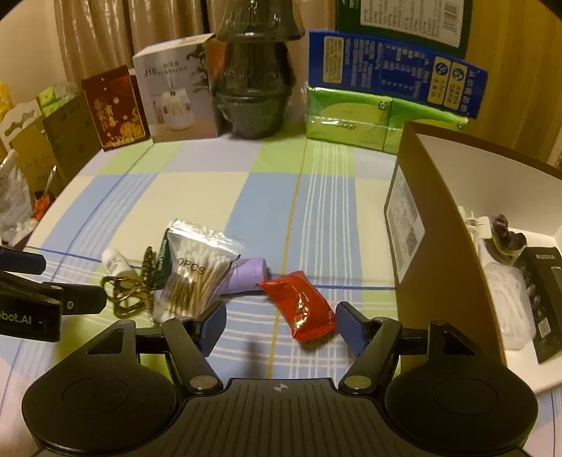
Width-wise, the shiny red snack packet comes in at 3.2 cm.
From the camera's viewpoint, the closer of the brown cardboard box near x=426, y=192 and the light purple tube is the brown cardboard box.
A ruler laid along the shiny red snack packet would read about 5.5 cm.
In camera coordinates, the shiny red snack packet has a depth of 18.1 cm.
